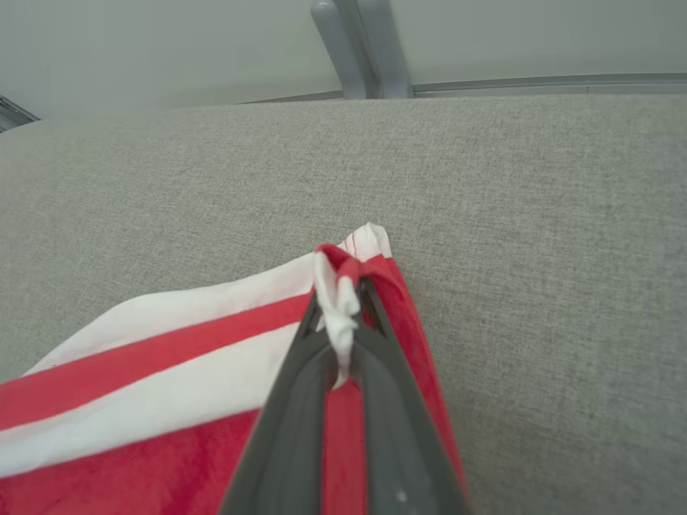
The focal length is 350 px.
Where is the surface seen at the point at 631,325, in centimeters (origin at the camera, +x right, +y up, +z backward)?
(9.9, -2.3, -12.3)

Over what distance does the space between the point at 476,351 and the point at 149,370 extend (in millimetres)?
133

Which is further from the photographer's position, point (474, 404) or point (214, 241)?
point (214, 241)

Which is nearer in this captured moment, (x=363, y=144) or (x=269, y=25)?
(x=363, y=144)

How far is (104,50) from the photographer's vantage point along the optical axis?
641 millimetres

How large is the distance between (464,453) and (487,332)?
43 millimetres

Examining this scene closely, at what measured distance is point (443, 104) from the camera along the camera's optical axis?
0.194 m

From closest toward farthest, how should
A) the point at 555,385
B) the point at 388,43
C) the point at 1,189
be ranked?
1. the point at 555,385
2. the point at 1,189
3. the point at 388,43

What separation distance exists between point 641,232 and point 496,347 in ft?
0.230

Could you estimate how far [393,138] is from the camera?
7.73 inches

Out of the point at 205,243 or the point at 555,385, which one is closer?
the point at 555,385

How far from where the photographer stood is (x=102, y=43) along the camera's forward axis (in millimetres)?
624

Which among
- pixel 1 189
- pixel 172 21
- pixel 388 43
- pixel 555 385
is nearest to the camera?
pixel 555 385

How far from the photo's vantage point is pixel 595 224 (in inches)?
5.57

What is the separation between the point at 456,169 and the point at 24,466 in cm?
23.7

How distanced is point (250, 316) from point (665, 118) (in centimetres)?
20.0

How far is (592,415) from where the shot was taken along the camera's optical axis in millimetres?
116

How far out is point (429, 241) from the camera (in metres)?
0.160

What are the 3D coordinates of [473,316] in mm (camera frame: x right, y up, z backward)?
(51, -23, -140)

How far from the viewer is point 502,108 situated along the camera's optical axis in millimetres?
180

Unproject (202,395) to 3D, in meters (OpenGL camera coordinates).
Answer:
(-0.054, -0.053, -0.133)

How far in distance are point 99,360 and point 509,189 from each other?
20.1cm

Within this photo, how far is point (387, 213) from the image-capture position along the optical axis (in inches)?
6.82
